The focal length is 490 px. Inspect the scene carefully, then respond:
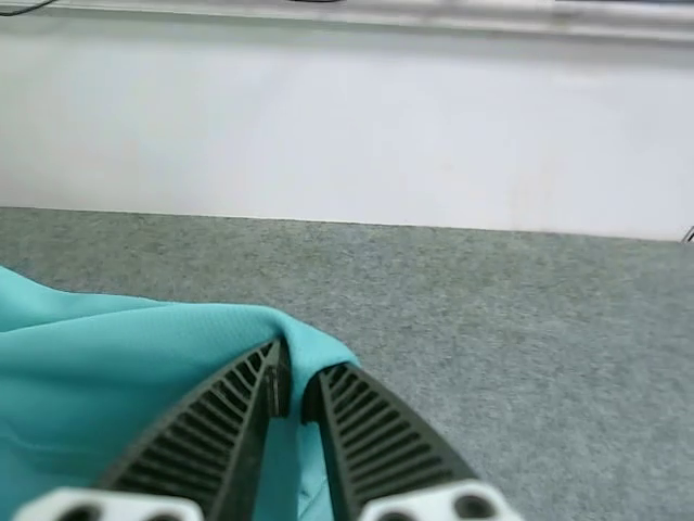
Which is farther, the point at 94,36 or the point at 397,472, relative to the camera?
the point at 94,36

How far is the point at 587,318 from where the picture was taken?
1.635 ft

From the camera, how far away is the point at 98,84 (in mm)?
507

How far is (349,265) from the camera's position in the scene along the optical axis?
54.5 centimetres

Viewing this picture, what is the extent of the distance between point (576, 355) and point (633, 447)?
0.297 ft

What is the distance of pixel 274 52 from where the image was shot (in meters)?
0.480

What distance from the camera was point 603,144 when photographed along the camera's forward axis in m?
0.529

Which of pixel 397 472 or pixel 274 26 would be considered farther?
pixel 274 26

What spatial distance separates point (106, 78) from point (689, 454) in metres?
0.630

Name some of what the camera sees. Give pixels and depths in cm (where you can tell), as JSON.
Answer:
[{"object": "teal shirt", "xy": [164, 347]}, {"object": "white wall", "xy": [347, 130], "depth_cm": 53.3}]

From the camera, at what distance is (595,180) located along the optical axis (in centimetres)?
55.7

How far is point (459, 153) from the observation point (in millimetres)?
544

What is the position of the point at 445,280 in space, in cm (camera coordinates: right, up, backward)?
(11.3, -2.9, -53.2)

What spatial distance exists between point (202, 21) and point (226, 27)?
22 mm

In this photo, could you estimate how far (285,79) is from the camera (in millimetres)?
497

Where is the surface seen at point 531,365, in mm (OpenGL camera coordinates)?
(176, -102, -455)

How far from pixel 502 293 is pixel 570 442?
0.163 m
